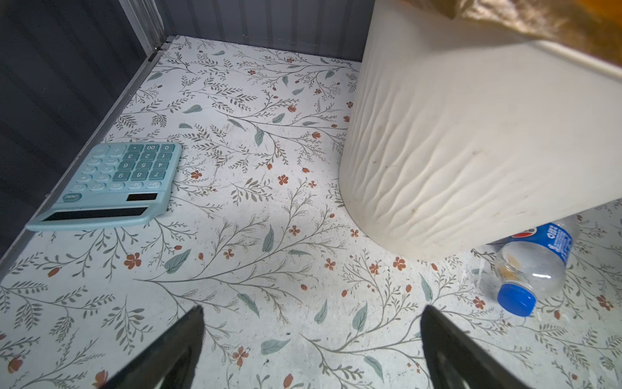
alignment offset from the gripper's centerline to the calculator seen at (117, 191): 24.0 cm left; 3.1 cm down
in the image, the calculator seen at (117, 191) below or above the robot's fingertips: above
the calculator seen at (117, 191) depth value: 27.4 cm
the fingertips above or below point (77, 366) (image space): above
